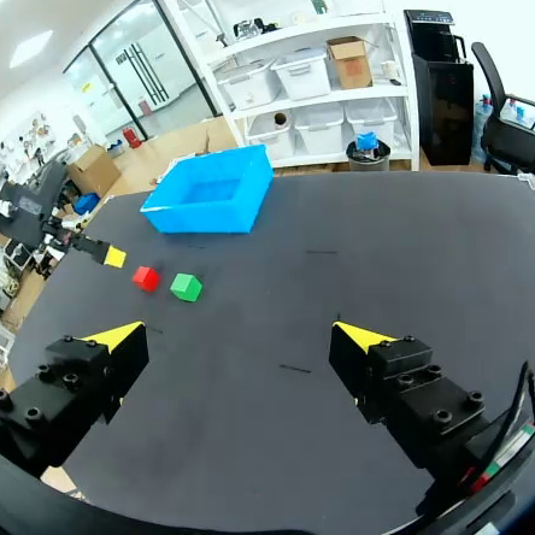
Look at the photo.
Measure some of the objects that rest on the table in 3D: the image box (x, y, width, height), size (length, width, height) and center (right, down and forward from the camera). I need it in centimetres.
green cube: [170, 274, 32, 28], [3.5, 3.4, 2.8], [-11.7, 3.3, 36.3] cm

